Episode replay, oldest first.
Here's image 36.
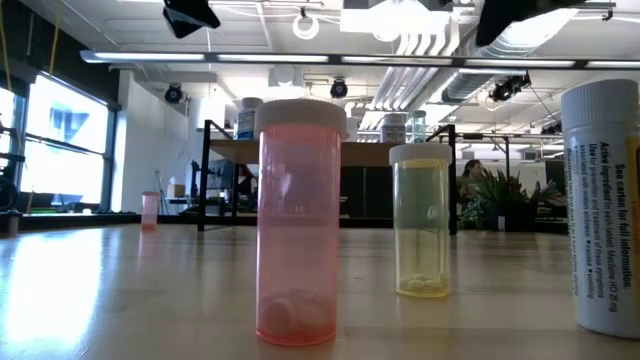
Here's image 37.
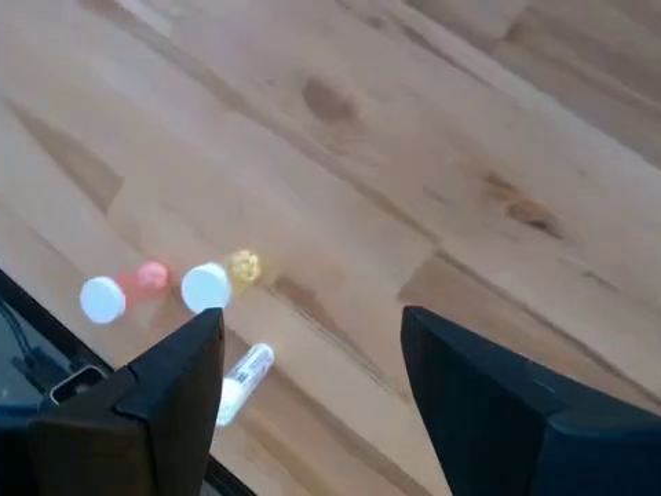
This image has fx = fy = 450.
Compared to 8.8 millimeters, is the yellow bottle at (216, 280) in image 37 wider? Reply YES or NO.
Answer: YES
